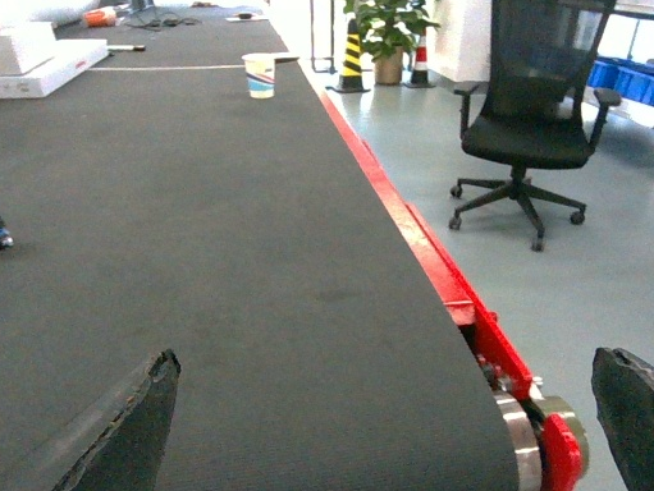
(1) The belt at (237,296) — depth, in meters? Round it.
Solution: 0.50
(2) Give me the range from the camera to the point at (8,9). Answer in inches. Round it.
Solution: 53
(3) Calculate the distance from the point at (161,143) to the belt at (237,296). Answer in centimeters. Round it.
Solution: 51
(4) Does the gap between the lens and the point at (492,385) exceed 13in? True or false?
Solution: true
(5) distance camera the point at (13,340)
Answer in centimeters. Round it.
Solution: 44
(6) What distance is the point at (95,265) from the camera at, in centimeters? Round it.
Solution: 55
